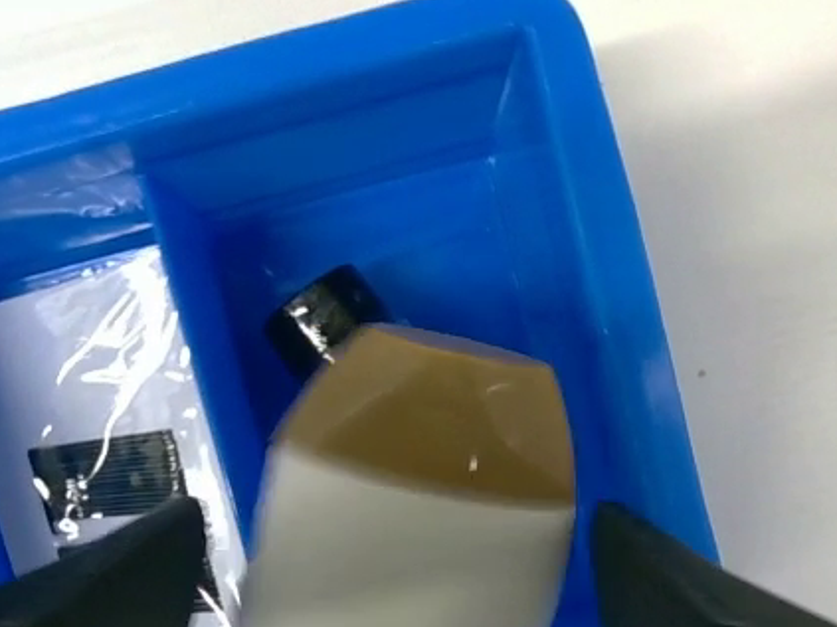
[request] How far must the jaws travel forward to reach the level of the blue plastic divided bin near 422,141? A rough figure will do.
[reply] That'd be 0.09 m.
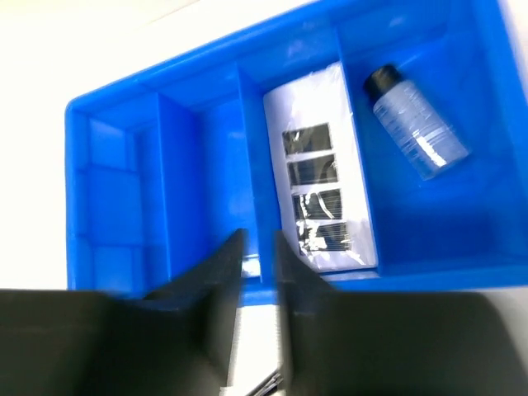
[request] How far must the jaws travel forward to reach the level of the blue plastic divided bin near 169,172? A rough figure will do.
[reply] That'd be 0.12 m.
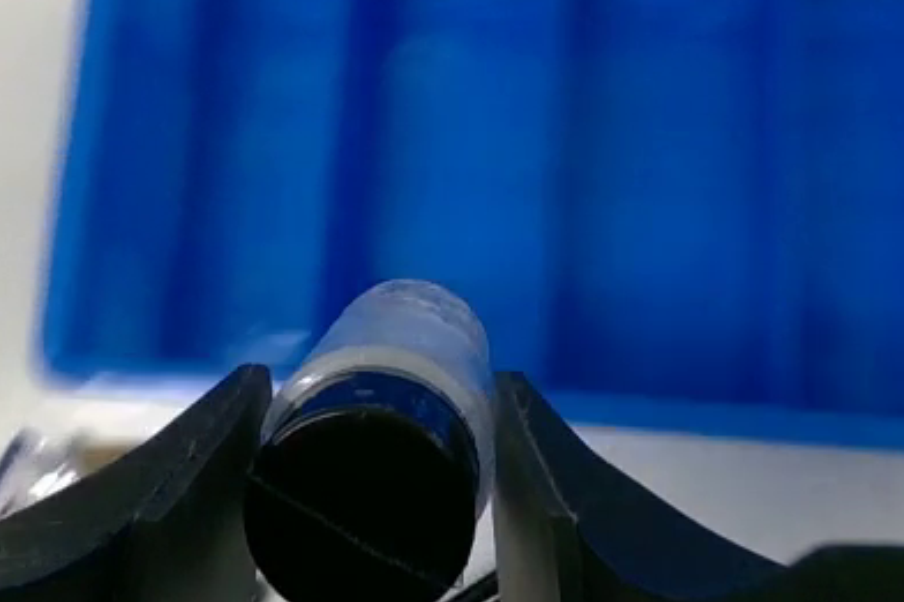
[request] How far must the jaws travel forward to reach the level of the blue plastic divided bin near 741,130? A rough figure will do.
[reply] That'd be 0.20 m.
